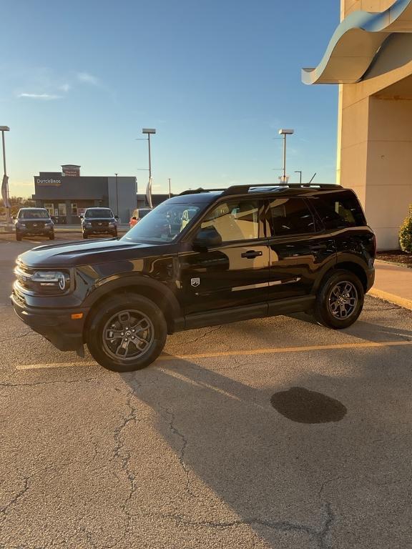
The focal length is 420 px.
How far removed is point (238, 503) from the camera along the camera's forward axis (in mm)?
2439

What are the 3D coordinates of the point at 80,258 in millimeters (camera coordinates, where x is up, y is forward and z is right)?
(161, 4160, -1255)

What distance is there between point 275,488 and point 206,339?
117 inches

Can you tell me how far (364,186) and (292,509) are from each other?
11.8m

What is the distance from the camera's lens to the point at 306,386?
405 centimetres

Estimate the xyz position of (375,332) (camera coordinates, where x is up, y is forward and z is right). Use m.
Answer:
(-0.80, 5.72, 2.33)

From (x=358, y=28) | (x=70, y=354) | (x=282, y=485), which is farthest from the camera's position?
(x=358, y=28)

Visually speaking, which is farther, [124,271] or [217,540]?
[124,271]

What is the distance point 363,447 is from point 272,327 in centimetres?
301

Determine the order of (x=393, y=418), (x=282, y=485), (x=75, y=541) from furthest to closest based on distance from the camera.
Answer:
1. (x=393, y=418)
2. (x=282, y=485)
3. (x=75, y=541)

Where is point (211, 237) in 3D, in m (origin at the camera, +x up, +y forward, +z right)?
(0.40, 4.52, 0.06)

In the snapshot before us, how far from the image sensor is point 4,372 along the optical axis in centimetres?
440

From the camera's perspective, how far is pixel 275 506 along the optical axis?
2.41 m

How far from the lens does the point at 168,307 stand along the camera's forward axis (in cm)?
452

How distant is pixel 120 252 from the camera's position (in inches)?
170

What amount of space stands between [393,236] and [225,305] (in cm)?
1000

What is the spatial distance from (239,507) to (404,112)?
13076 millimetres

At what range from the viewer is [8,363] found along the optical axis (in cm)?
465

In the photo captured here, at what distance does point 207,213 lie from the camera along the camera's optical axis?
4758mm

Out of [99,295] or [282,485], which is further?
[99,295]

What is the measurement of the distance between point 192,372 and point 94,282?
139 cm

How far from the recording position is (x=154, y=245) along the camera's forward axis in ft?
15.0

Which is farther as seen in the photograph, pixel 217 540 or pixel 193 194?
pixel 193 194
